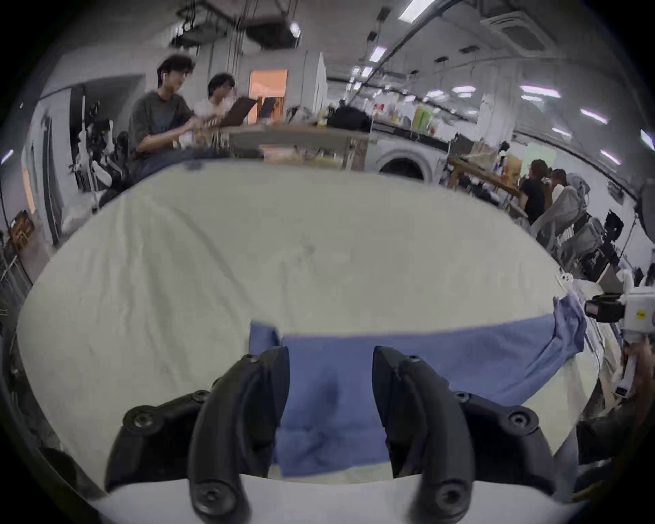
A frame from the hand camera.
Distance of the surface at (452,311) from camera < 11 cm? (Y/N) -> N
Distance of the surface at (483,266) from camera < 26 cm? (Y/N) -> N
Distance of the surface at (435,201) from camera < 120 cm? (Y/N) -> Y
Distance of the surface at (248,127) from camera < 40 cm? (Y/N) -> N
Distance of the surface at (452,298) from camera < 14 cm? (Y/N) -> N
